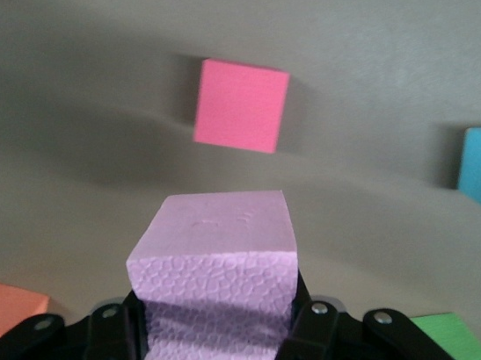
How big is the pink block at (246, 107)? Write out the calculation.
Real size ≈ 5.9 cm
Edge pixels: (198, 99), (282, 113)
Size in the image = √((282 - 198)² + (113 - 99)²) = 85 px
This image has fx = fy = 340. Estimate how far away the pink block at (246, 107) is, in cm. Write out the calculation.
Distance from the camera = focal length × real size / size in the image = 340 × 5.9 / 85 = 23.6 cm
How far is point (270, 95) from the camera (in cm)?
23.8
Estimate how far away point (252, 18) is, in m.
0.279
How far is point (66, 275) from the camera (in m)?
0.353
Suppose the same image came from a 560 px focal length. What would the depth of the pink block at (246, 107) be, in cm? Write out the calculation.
Distance from the camera = focal length × real size / size in the image = 560 × 5.9 / 85 = 38.9 cm
